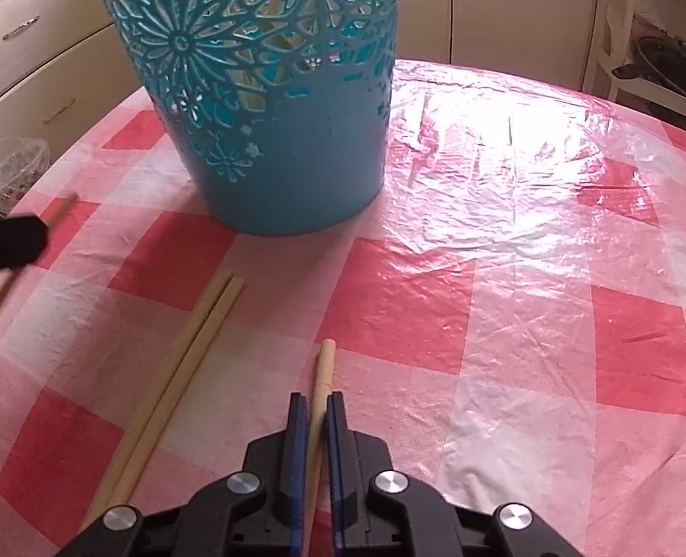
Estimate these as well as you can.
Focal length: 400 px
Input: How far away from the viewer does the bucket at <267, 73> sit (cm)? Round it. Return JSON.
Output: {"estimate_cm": 12}
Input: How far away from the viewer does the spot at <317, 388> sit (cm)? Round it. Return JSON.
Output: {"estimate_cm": 13}
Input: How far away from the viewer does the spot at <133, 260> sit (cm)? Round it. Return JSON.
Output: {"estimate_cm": 18}
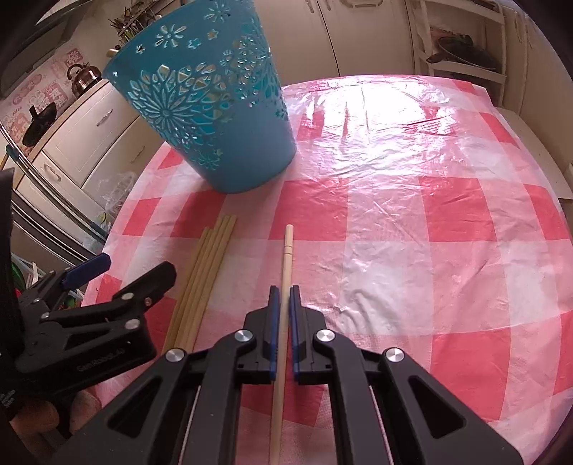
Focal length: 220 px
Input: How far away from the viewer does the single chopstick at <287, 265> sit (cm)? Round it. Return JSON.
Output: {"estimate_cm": 14}
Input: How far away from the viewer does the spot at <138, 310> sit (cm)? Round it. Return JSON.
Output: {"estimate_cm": 9}
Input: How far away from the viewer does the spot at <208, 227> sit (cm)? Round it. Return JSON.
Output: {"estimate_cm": 18}
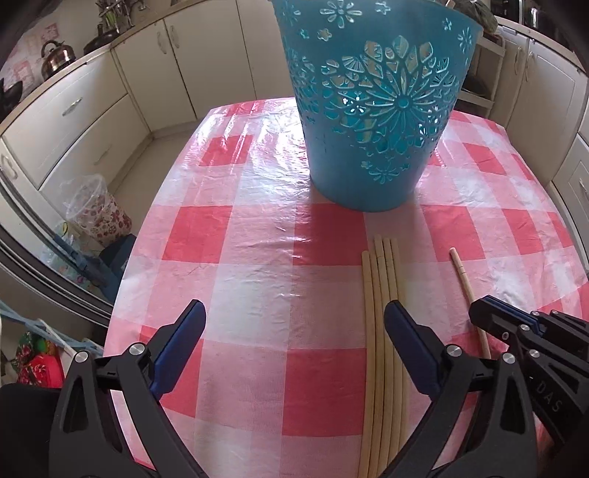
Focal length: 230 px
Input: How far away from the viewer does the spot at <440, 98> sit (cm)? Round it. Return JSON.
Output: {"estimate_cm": 8}
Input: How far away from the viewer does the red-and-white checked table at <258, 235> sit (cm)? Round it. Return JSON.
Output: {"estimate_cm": 17}
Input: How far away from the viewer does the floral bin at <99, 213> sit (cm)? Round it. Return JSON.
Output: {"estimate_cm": 60}
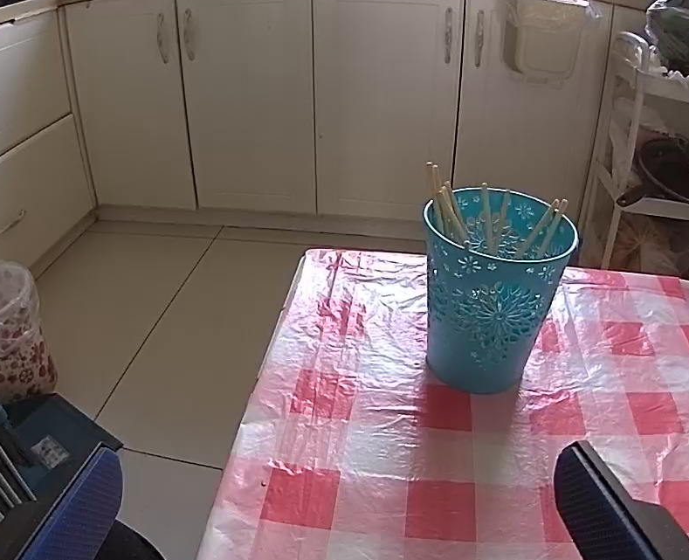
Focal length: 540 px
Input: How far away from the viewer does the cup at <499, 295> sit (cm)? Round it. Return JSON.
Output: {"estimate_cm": 42}
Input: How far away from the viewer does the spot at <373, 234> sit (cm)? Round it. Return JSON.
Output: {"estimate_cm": 155}
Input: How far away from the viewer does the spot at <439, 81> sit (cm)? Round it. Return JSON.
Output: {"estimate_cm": 126}
